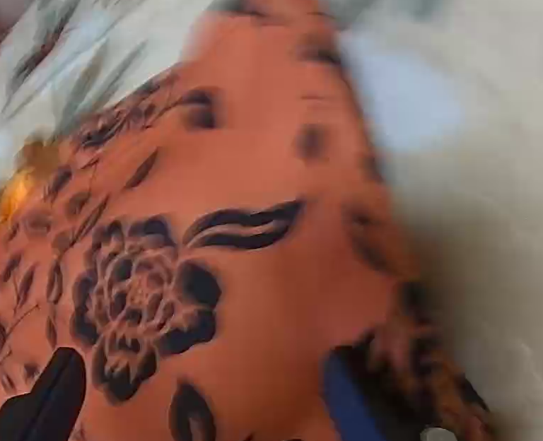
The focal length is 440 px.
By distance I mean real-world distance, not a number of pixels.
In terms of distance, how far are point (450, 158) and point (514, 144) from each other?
0.082 ft

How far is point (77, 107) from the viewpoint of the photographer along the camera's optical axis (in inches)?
11.85

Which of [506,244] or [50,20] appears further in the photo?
[50,20]

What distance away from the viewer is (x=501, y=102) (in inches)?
5.47

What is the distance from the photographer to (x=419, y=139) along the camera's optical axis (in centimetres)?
15.4

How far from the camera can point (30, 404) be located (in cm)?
7.9

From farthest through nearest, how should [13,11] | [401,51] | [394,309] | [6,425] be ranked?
1. [13,11]
2. [401,51]
3. [394,309]
4. [6,425]

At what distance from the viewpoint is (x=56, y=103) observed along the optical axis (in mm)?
325

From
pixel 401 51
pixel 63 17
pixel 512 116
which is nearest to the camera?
pixel 512 116

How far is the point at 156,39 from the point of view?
26.7 centimetres

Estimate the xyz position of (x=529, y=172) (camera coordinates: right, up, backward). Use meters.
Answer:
(0.088, 0.016, -0.128)

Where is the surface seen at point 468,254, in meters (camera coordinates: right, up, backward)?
(0.066, -0.011, -0.133)

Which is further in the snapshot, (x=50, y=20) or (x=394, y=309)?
(x=50, y=20)

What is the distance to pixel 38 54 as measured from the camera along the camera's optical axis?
40.1cm

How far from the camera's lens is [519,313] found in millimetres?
119

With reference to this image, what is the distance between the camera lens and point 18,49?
0.45 meters

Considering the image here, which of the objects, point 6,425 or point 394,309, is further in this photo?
point 394,309

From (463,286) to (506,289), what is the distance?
0.01 meters

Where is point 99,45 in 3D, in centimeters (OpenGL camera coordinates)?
(-13.5, 14.4, -31.2)

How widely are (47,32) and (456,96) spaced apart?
1.433ft

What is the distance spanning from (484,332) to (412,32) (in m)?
0.12

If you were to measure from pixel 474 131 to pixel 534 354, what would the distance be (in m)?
0.08
